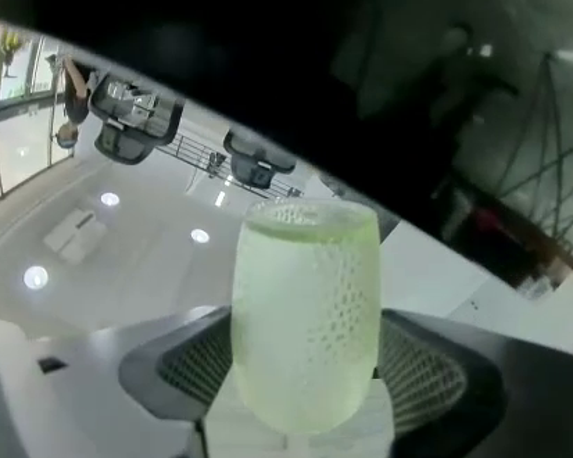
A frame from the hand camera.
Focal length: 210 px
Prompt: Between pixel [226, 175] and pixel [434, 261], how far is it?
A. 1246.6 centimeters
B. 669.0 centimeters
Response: B.

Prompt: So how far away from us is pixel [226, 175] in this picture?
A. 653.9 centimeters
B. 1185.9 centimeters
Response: A.

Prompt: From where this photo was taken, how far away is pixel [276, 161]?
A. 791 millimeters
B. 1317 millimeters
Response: B.

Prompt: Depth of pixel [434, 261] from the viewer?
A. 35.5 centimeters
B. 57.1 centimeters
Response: B.

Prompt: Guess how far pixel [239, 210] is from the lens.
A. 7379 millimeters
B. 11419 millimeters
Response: A.

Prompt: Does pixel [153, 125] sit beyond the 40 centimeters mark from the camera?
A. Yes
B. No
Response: A.

